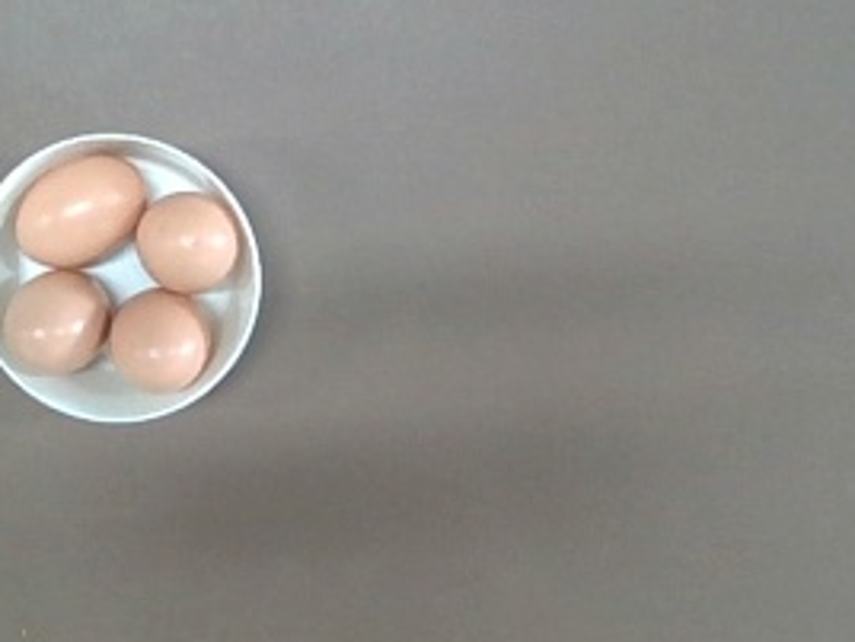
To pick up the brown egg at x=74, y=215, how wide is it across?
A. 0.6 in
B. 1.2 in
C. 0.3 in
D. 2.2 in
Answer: D
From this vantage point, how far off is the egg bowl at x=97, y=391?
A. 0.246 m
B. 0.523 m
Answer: B
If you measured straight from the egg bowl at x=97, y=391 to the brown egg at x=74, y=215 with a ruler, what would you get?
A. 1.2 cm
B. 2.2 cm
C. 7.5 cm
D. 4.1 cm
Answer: C
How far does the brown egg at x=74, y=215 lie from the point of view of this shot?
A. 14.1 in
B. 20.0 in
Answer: B
